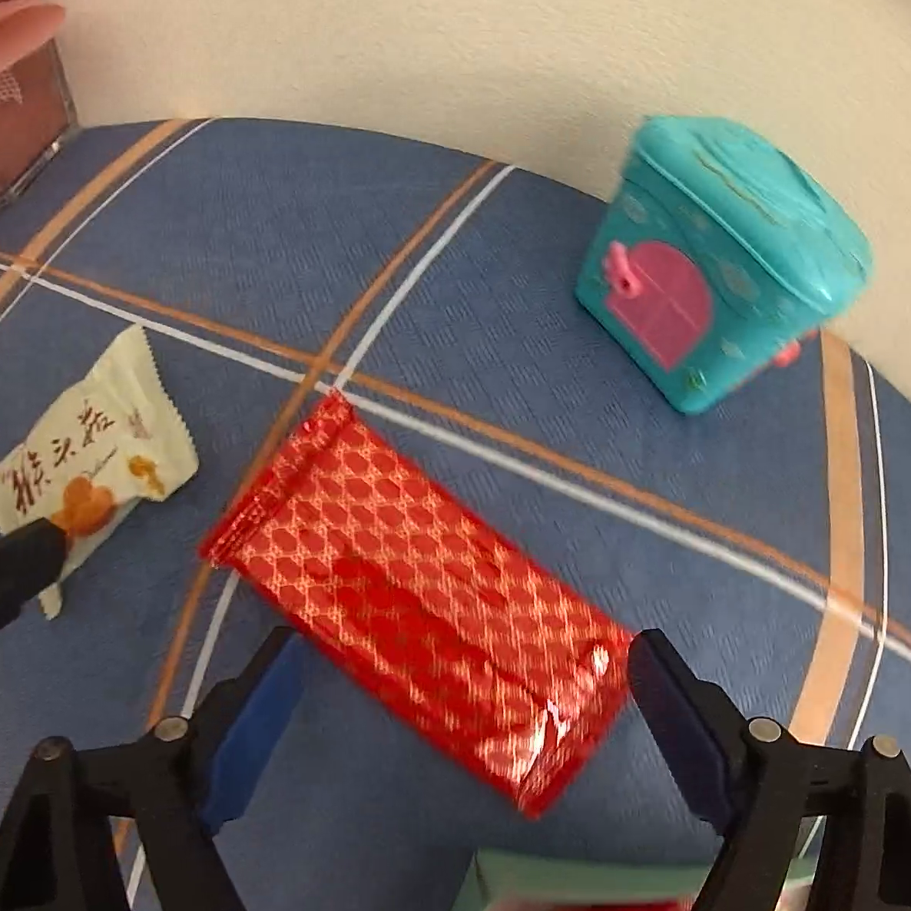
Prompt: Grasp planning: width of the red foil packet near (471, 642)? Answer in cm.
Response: 5.3 centimetres.

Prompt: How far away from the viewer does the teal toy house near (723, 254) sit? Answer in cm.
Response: 10.0 centimetres.

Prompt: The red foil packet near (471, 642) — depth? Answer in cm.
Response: 11.7 centimetres.

